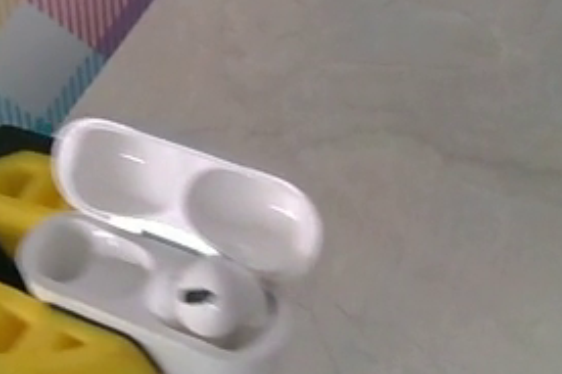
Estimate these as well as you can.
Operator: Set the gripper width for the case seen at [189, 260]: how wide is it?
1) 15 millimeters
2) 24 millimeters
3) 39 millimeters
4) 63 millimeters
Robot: 3)
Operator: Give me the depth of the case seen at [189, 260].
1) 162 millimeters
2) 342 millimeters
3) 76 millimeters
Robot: 1)
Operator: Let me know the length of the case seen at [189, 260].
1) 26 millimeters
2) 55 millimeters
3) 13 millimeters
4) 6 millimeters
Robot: 2)
